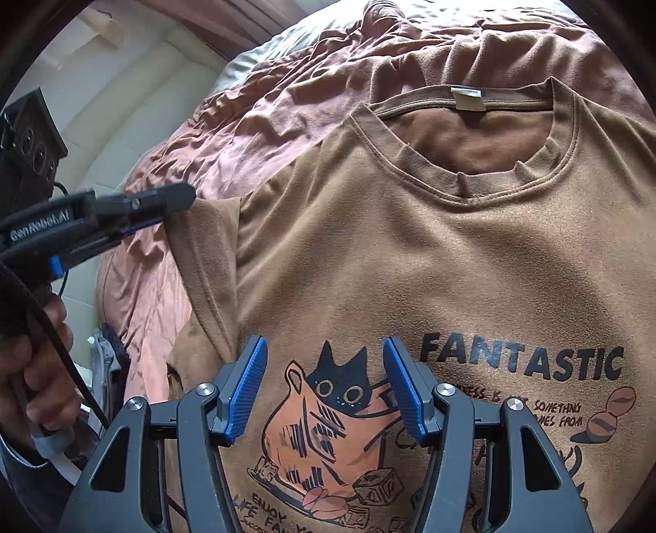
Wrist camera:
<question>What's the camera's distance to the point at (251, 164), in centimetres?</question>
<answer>approx. 27.9 centimetres</answer>
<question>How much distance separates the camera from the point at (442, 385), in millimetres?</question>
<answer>approx. 77 millimetres</answer>
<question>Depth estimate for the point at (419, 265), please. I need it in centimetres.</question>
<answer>approx. 11.9 centimetres</answer>
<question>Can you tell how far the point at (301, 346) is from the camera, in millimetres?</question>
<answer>approx. 144 millimetres</answer>
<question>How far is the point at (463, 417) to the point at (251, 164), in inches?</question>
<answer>approx. 12.1 inches</answer>
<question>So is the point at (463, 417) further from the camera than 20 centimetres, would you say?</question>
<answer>nope</answer>
